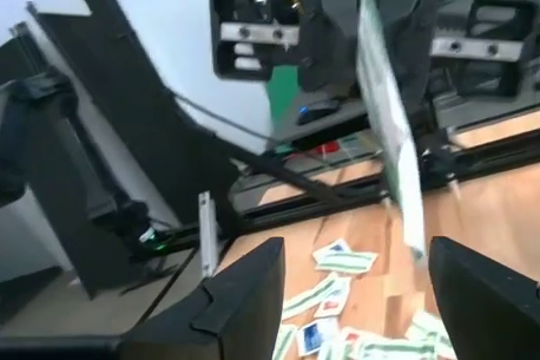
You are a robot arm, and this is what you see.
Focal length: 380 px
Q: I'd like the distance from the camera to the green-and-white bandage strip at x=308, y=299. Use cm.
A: 49.3
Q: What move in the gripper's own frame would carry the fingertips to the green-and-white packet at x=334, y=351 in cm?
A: 0.3 to the left / 24.9 down / 21.7 forward
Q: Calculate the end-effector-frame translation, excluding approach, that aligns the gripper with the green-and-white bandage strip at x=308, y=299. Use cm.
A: 3.5 to the left / 25.6 down
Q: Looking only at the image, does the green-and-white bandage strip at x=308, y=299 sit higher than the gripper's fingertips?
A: no
